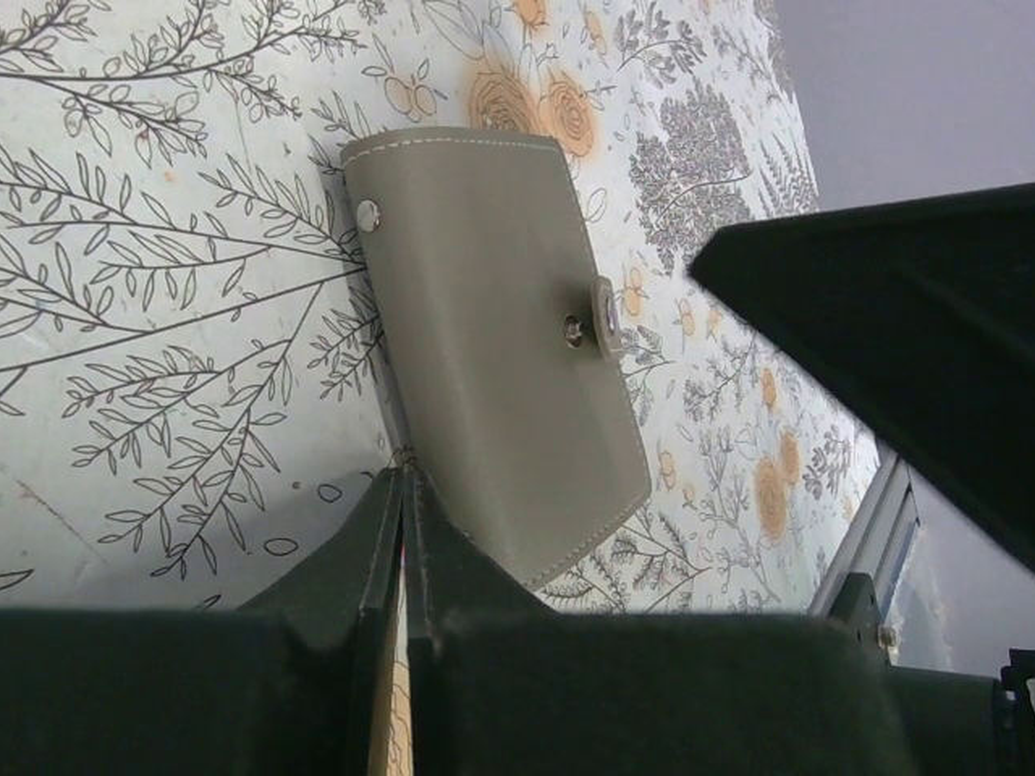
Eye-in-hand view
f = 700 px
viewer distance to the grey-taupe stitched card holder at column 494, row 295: 157mm
